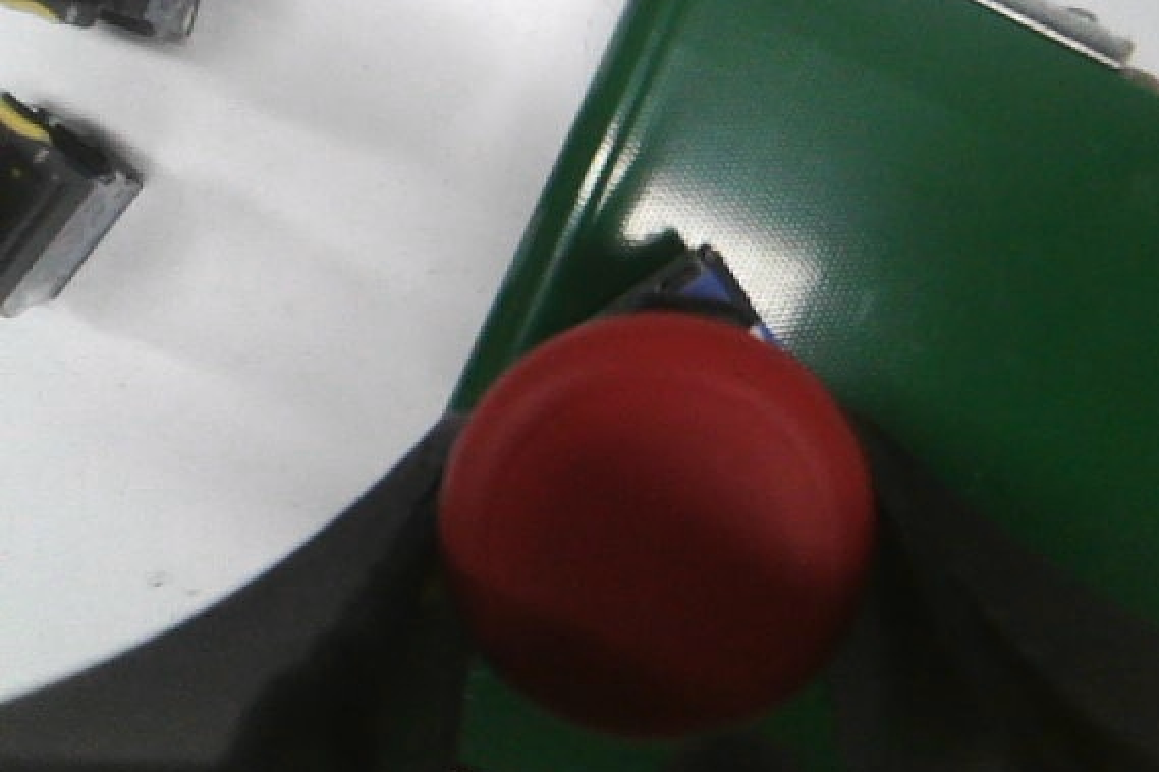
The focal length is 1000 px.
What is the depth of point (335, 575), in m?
0.084
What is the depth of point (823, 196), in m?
0.165
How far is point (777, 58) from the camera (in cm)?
16.3
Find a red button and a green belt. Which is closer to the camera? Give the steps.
Red button: pixel (656, 518), depth ≈ 9.4 cm
Green belt: pixel (978, 296), depth ≈ 16.8 cm
Compare the depths: 9.4 < 16.8
Closer to the camera: red button
